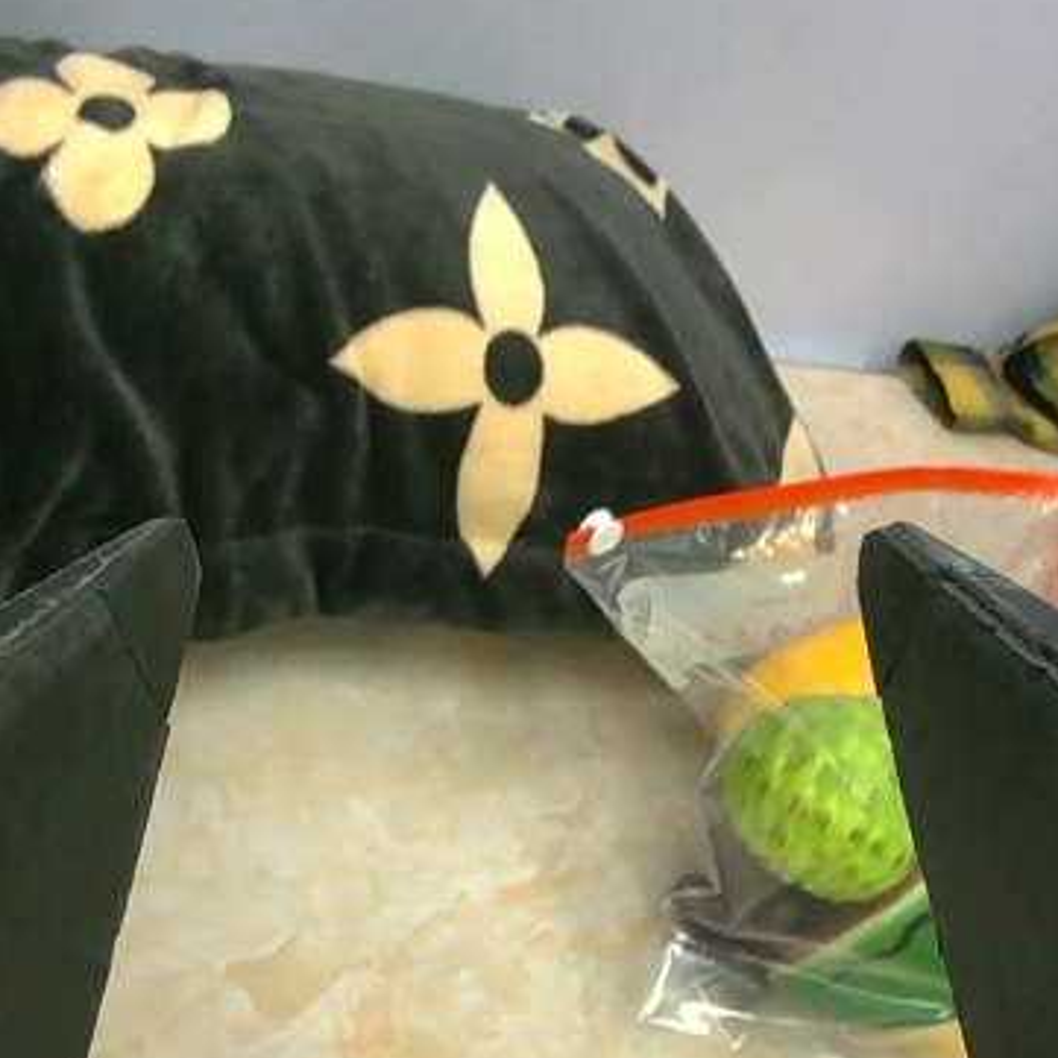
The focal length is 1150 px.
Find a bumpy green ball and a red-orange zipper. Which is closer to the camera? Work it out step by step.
Bumpy green ball: pixel (810, 775), depth ~ 41.3 cm
Red-orange zipper: pixel (830, 490), depth ~ 48.9 cm
Compare the depths: 41.3 < 48.9
Closer: bumpy green ball
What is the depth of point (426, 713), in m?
0.53
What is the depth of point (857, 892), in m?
0.41
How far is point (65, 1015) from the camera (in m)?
0.11
